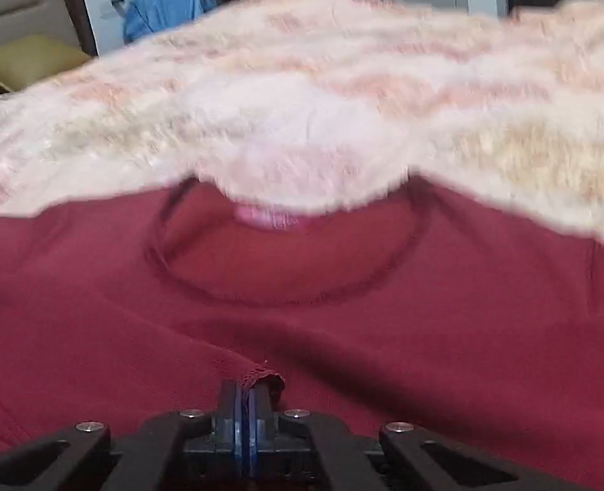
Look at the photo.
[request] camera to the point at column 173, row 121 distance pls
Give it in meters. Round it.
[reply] 0.52 m
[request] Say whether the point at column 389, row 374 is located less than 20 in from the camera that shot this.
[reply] yes
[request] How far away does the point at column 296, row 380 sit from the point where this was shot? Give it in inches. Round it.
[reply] 7 in
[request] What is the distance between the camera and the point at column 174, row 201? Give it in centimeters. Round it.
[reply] 32 cm
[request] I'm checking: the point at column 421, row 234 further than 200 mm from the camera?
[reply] yes
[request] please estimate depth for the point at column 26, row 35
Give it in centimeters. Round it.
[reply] 157 cm
